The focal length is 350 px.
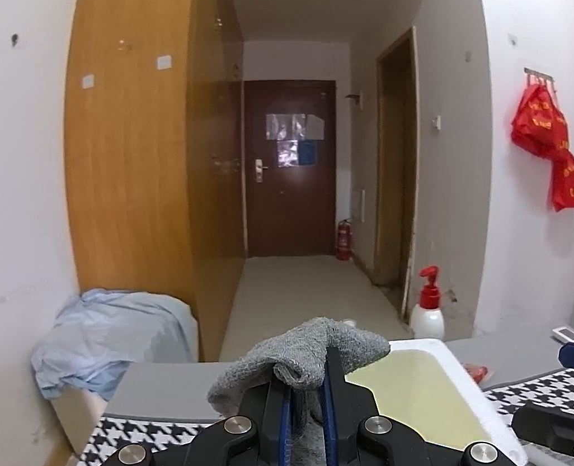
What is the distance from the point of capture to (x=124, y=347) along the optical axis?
1.028 m

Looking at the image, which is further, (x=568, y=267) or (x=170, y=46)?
(x=568, y=267)

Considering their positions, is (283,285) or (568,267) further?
(283,285)

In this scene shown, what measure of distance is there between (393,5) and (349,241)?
8.342 feet

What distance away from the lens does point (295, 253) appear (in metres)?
4.066

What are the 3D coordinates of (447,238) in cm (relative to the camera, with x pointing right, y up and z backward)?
(86.1, -1.5, -171.2)

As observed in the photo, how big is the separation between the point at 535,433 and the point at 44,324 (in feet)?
4.871

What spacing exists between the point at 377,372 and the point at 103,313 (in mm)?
1285

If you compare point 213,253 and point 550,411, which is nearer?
point 550,411

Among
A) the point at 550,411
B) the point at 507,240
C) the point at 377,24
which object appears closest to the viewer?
the point at 550,411

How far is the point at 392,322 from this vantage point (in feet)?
7.547

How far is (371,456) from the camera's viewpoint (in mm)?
66

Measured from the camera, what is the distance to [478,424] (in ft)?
0.596

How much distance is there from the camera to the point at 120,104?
1.267m

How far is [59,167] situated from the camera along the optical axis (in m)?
1.252

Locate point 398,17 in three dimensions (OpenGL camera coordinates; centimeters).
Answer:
(79.5, 164.5, -211.6)

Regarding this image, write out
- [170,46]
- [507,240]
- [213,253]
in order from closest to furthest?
[170,46] → [507,240] → [213,253]

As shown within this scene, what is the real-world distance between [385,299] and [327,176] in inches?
68.24

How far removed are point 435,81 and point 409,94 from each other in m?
0.511

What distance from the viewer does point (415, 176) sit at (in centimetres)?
210.7

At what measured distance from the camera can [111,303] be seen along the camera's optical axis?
51.98 inches

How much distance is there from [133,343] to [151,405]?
2.337ft

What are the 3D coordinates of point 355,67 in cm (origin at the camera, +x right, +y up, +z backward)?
(72.5, 184.5, -345.2)
